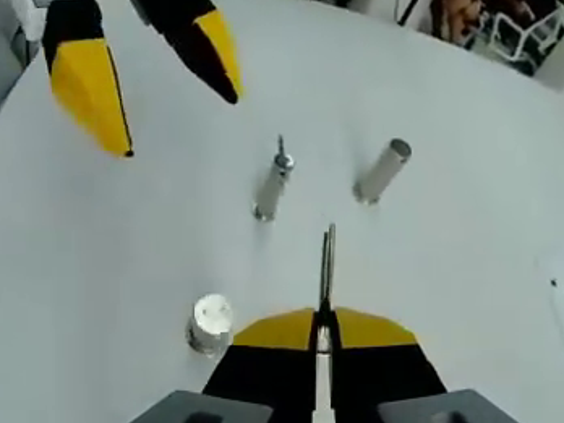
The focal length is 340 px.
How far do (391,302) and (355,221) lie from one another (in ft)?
0.240

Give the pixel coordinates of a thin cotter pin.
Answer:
[328, 264]

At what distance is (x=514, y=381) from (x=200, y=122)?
14.48 inches

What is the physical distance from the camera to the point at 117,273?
0.207 meters

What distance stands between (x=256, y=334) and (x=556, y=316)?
1.189 feet

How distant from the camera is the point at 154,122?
0.277 meters

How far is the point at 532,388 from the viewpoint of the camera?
0.744ft

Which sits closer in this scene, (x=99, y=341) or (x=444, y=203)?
(x=99, y=341)

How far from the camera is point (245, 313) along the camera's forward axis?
0.218 meters

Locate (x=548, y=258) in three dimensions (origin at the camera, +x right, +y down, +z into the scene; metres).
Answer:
(0.312, 0.070, 0.318)

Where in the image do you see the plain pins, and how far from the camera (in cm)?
(208, 323), 14.8 cm

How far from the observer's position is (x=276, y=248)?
248 mm

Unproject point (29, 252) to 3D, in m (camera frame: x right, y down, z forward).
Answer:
(-0.175, 0.036, 0.192)

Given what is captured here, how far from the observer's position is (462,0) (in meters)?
1.570

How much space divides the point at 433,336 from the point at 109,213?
0.258 m

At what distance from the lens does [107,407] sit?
162 mm

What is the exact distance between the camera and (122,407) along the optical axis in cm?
16.5

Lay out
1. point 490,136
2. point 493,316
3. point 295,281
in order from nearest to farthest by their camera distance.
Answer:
point 295,281 → point 493,316 → point 490,136

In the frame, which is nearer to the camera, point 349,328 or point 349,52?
point 349,328
